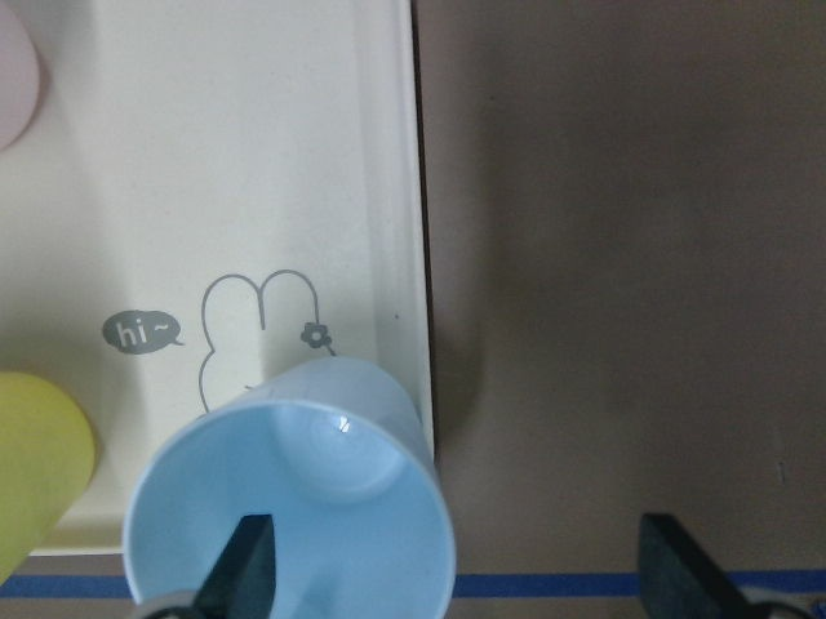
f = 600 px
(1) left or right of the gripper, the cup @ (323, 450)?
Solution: left
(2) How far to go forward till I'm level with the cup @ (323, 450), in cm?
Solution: 6.0 cm
